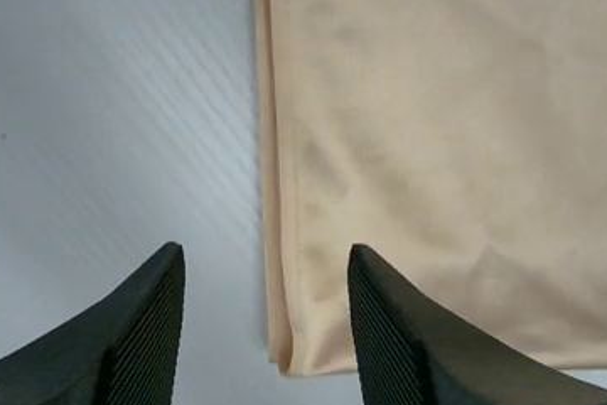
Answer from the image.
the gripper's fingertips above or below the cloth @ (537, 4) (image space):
Below.
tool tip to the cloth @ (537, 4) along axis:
10.7 centimetres.
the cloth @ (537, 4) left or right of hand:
Right.
